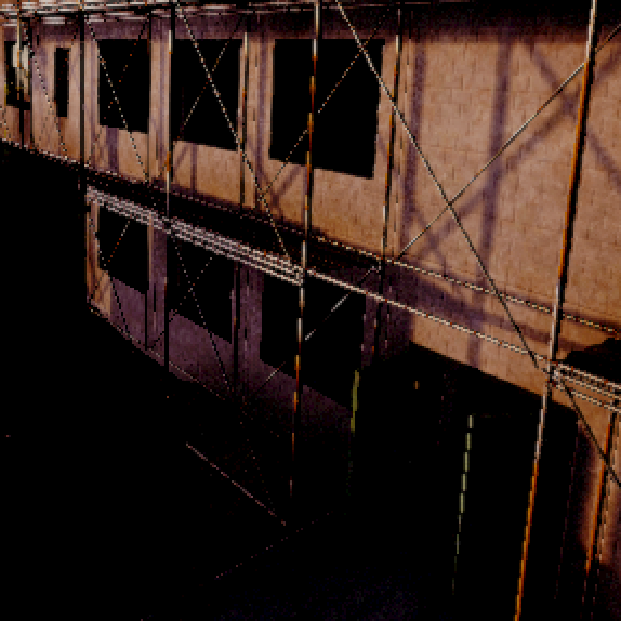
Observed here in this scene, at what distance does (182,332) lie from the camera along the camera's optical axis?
1665 cm

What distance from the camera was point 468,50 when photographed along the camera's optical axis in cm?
893

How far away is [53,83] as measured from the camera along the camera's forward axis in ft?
69.0

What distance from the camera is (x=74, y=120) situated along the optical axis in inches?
791

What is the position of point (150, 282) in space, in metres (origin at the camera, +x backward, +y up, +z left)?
(-17.64, 0.80, 3.85)

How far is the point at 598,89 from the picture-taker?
756 cm

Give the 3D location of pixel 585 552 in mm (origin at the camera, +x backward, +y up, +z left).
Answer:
(-8878, -3025, -3516)

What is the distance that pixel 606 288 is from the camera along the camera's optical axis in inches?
313

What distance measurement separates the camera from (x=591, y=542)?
847 centimetres

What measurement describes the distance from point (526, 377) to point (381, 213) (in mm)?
3434

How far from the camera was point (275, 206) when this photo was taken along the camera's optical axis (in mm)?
13020

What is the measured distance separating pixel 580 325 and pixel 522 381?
125 centimetres

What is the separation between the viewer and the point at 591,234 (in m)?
7.98

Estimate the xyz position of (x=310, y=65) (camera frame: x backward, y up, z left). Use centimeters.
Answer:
(-1338, 491, -2)
